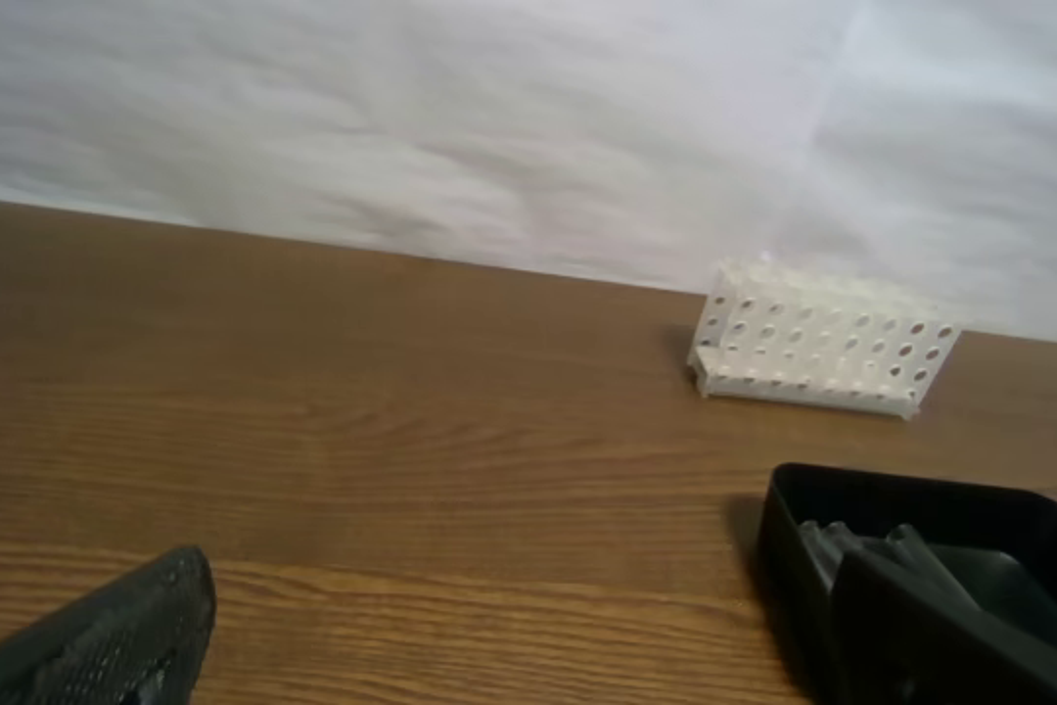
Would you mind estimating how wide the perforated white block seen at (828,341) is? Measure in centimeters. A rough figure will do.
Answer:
10 cm.
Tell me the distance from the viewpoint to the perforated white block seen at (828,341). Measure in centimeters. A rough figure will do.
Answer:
47 cm.
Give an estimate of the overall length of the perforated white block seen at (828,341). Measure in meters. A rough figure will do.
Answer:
0.19 m.
